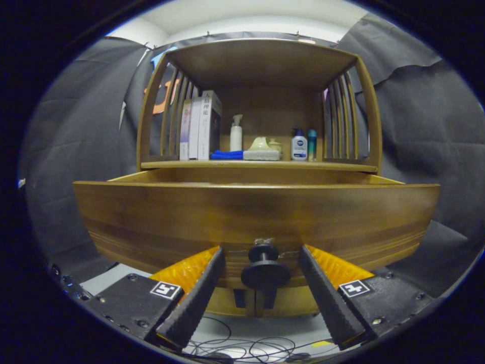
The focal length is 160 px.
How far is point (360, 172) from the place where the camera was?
0.288 metres

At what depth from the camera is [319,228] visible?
124 mm

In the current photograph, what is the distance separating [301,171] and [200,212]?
27.0 centimetres

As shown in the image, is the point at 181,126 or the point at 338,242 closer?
the point at 338,242

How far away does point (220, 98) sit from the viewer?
0.606m

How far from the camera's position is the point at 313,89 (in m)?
0.545

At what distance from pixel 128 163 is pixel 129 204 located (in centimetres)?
109.4

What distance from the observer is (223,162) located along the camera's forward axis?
30.3 centimetres

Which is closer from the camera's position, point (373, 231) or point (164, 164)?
point (373, 231)

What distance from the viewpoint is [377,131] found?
9.63 inches

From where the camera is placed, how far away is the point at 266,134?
0.621m

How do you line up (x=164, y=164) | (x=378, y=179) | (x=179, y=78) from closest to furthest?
(x=378, y=179) → (x=164, y=164) → (x=179, y=78)

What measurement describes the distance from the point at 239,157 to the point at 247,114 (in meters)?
0.265

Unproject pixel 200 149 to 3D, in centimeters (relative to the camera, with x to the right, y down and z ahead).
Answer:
(-13.1, -11.7, 49.2)

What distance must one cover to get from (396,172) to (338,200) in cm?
85.0

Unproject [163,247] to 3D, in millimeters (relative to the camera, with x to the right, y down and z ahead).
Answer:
(-84, 76, 139)

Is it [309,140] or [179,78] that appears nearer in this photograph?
[179,78]

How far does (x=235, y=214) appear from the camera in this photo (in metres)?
0.126

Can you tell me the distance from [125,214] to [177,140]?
1.363ft

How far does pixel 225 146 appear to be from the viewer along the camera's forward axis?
0.643 metres

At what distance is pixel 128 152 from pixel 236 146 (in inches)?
34.43

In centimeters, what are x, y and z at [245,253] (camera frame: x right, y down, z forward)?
(0.1, 7.3, 13.3)

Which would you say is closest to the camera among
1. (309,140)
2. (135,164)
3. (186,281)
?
(186,281)
